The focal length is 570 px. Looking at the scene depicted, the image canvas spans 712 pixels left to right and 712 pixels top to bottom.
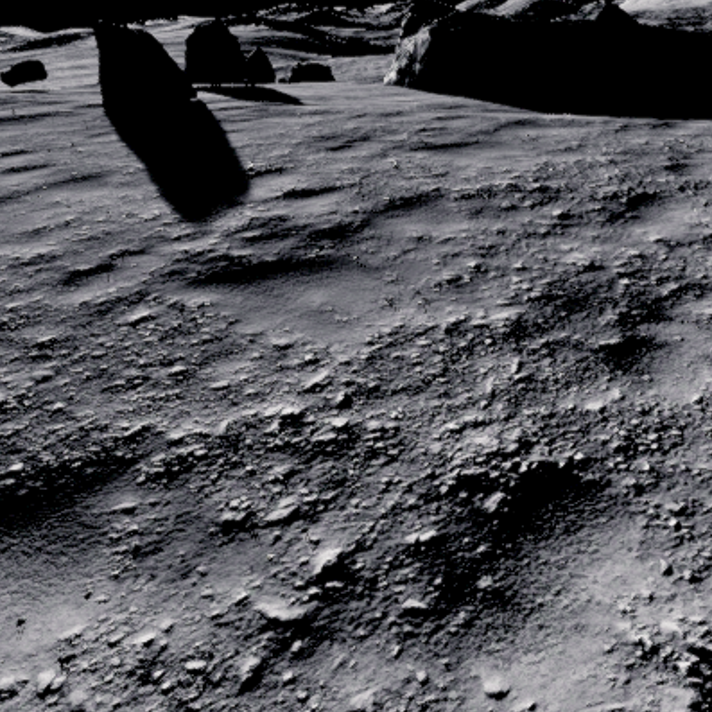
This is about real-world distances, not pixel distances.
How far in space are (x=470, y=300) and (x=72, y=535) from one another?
266cm

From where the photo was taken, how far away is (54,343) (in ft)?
13.3

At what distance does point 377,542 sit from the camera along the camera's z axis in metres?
2.17

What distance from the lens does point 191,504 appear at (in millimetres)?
2523

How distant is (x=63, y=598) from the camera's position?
2.18m

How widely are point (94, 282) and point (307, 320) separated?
1.91 m

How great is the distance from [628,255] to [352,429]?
2.75 metres

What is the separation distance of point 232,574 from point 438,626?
814 mm

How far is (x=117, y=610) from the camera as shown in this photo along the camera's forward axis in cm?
209

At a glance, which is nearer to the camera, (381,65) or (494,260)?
(494,260)

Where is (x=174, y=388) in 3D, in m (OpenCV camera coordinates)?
(-0.98, 0.21, 3.40)

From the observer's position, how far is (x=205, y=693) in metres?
1.74

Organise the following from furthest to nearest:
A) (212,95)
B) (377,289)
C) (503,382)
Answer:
(212,95)
(377,289)
(503,382)

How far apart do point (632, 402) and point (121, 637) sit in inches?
94.8

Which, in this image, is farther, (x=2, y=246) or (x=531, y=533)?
(x=2, y=246)

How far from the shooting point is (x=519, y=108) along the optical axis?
38.3ft

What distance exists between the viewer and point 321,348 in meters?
3.58

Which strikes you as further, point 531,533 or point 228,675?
point 531,533

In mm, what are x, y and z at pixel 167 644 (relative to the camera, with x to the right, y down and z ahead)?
(-627, 979, 1925)

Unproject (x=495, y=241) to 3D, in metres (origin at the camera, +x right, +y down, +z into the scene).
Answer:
(1.16, -0.91, 4.74)

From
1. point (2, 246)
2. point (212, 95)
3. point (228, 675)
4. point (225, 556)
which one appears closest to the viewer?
point (228, 675)

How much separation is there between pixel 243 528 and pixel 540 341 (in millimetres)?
1993

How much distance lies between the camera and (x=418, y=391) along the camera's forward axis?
9.96ft
